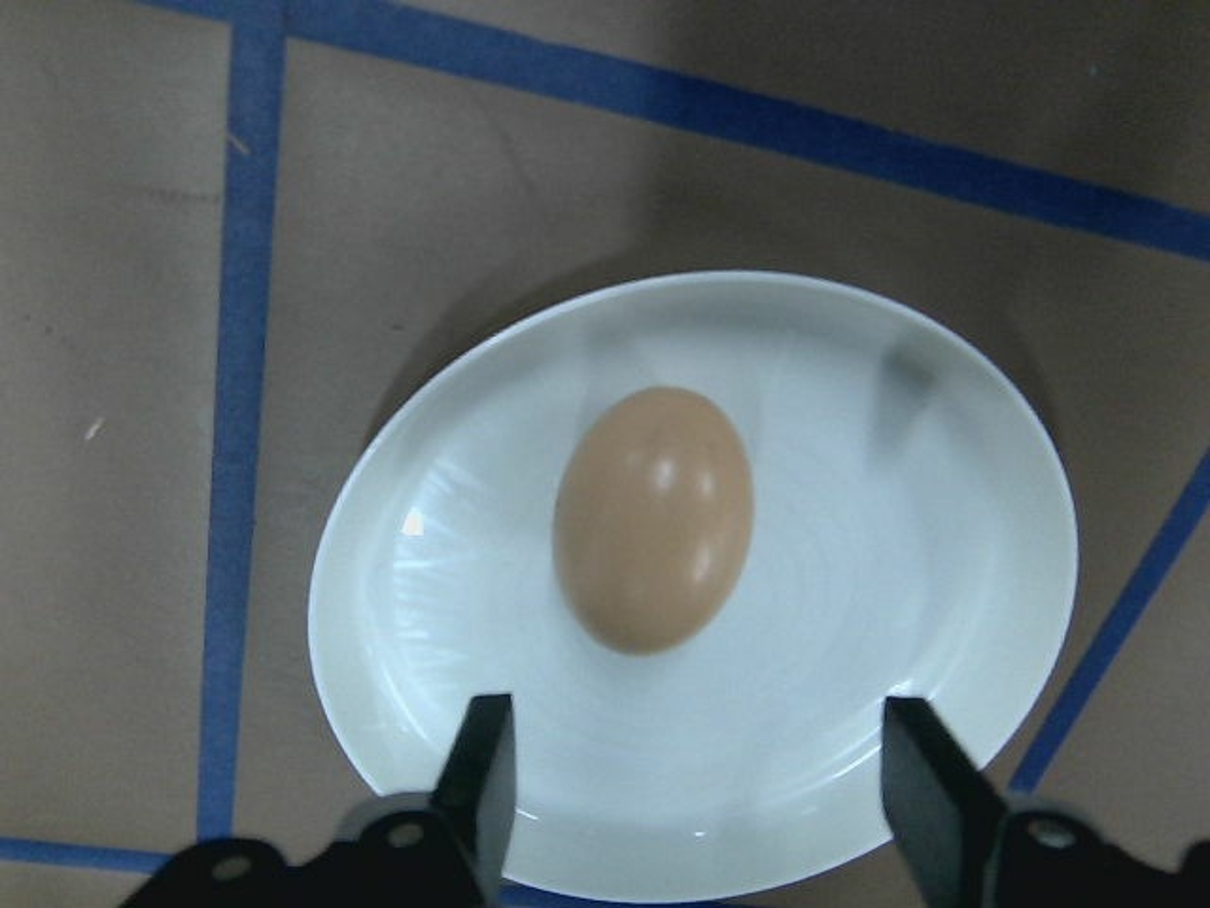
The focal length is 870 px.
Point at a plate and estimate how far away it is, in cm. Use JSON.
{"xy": [946, 490], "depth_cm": 21.5}
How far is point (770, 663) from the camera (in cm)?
23.6
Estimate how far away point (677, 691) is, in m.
0.24
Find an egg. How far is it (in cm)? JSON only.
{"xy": [653, 517], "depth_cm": 20.8}
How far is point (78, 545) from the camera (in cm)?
21.1
